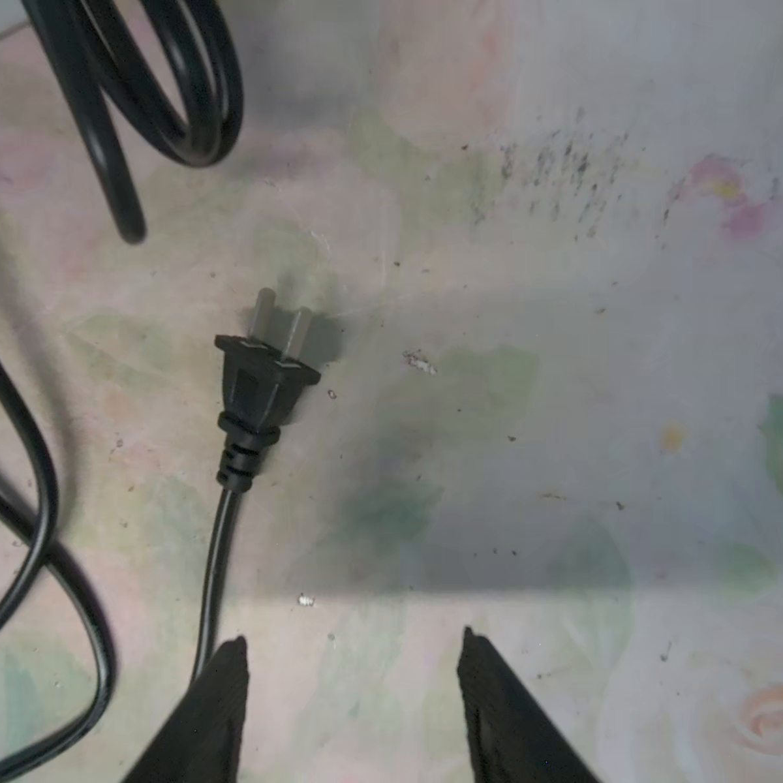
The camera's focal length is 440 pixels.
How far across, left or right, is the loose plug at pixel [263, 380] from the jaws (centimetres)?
2.2 cm to the left.

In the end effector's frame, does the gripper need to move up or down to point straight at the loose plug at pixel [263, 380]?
Up.

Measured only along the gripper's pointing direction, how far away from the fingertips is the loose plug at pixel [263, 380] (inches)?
About 1.9 in.

